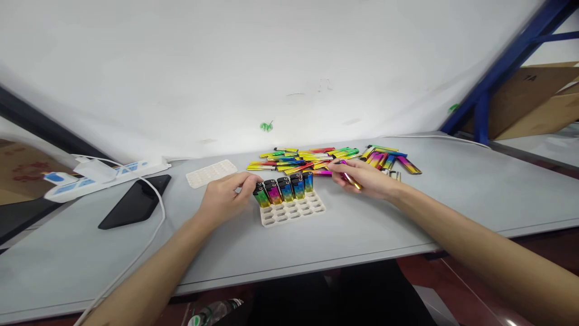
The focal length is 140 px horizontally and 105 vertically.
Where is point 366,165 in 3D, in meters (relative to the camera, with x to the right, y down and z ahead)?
(0.133, 0.005, 0.260)

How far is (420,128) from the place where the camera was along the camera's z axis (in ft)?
1.713

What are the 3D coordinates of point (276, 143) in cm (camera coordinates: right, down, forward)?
(-5.4, -8.7, 47.2)

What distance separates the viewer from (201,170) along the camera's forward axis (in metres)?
0.405

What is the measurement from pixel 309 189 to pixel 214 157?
14.11 inches

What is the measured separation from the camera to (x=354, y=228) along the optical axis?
0.797 ft

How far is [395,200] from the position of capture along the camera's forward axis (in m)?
0.231

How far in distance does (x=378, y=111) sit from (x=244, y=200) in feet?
1.655

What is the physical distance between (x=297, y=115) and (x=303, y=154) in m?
0.147

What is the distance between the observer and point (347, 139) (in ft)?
1.677

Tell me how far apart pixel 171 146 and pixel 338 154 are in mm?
516

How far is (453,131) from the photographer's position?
0.530m

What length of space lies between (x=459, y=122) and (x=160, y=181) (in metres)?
0.954

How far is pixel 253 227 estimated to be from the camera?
0.253 m

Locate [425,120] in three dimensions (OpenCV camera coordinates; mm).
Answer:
(459, -198, 497)

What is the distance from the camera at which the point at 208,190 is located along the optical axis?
0.215 metres

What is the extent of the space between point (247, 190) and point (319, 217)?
144 millimetres

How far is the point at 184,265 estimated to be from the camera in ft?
0.631

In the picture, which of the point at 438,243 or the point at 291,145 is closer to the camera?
the point at 438,243
